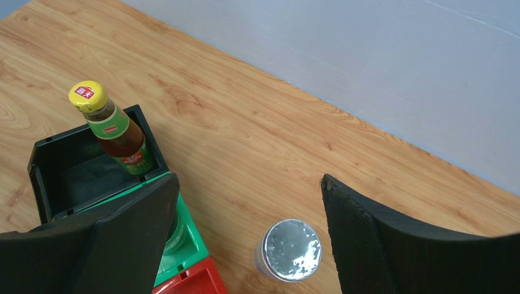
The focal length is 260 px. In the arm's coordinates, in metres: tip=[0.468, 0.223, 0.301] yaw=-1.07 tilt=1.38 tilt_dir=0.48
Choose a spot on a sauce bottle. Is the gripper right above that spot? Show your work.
Sauce bottle: pixel (119, 135)
Spot straight below the gripper: (233, 250)
Error right in the image ≈ -0.145 m
Error up in the image ≈ 0.107 m
Image right, in the arm's axes = (cos(yaw), sin(yaw)) = (cos(-1.07), sin(-1.07)) = (0.480, -0.877)
Image up, in the arm's axes = (-sin(yaw), cos(yaw)) = (0.877, 0.480)
Move = error right · image right + error up · image up = -0.145 · (0.480, -0.877) + 0.107 · (0.877, 0.480) = (0.024, 0.179) m
Target = tip + move = (0.468, 0.223) + (0.024, 0.179) = (0.492, 0.402) m
Distance to move = √(0.024² + 0.179²) = 0.181 m
Lined up (within 0.02 m)? 0.181 ≥ 0.02, so no
